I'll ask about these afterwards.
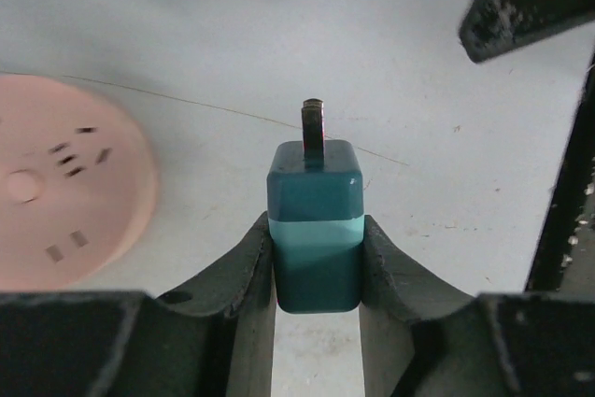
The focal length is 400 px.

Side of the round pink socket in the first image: left.
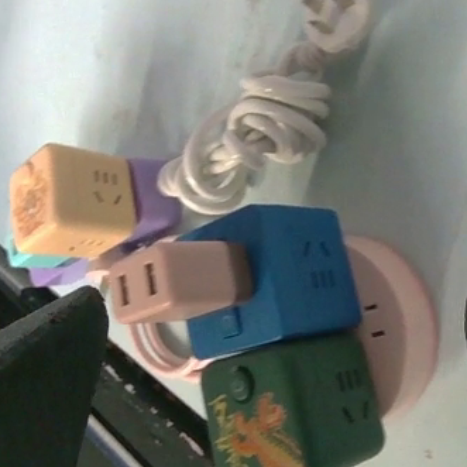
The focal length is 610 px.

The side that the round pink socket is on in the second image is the right.
